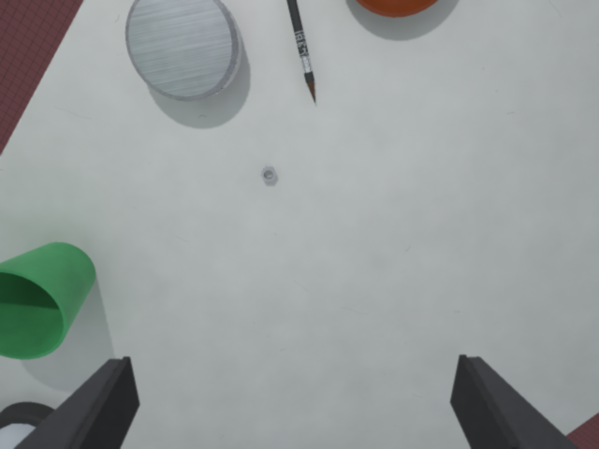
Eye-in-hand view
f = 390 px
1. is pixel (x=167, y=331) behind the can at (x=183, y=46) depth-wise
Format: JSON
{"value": true}
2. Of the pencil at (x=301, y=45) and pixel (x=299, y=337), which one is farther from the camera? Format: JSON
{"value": "pixel (x=299, y=337)"}
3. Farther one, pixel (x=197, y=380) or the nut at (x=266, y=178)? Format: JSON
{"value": "pixel (x=197, y=380)"}
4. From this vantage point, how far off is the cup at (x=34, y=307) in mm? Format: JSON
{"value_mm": 384}
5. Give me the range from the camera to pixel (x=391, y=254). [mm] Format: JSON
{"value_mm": 402}
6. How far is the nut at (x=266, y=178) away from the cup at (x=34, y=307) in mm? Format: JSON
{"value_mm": 262}
